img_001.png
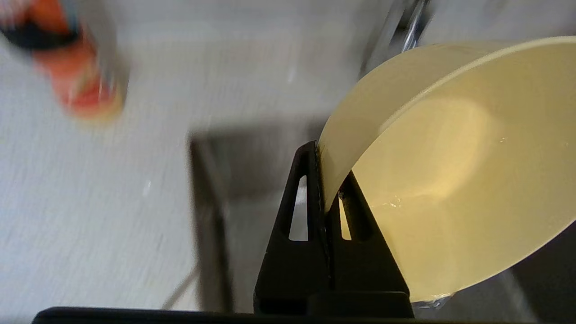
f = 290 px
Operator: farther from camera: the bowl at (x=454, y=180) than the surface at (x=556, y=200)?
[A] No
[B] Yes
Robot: B
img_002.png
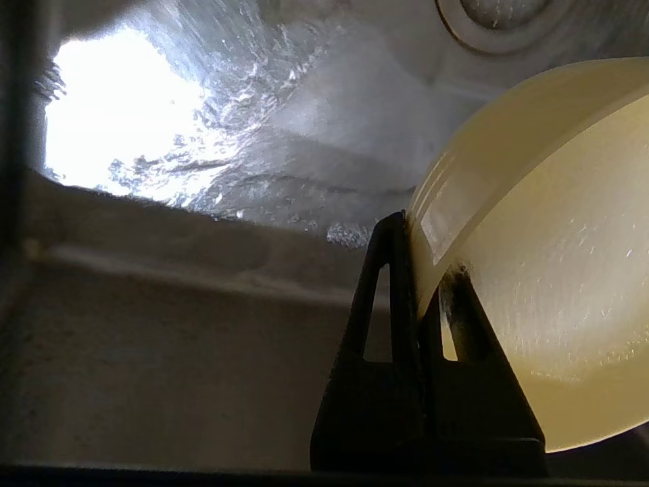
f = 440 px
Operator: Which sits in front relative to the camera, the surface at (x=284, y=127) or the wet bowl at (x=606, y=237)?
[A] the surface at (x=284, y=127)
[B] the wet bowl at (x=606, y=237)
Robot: B
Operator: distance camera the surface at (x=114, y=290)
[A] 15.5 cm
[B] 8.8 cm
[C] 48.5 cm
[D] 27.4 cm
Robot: D
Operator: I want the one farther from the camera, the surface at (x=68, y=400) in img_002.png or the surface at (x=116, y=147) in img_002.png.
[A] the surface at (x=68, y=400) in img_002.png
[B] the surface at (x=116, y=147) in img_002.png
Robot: B
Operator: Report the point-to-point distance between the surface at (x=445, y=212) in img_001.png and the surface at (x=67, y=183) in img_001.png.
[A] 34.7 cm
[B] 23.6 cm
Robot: A
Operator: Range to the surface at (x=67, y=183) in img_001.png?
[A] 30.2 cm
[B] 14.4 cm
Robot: A
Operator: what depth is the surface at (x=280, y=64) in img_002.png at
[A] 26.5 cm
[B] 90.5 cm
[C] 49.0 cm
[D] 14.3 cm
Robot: A
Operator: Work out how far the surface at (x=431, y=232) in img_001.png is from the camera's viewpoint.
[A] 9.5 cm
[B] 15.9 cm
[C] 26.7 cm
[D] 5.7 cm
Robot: B
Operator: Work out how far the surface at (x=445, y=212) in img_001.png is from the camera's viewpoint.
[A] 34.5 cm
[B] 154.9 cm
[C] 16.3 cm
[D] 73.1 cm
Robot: C
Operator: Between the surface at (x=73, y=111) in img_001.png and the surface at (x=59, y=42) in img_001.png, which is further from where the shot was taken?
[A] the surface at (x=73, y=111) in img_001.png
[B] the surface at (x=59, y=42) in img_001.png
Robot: A
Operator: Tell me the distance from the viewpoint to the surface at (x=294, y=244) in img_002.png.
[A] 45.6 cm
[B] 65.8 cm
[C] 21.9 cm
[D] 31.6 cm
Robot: D
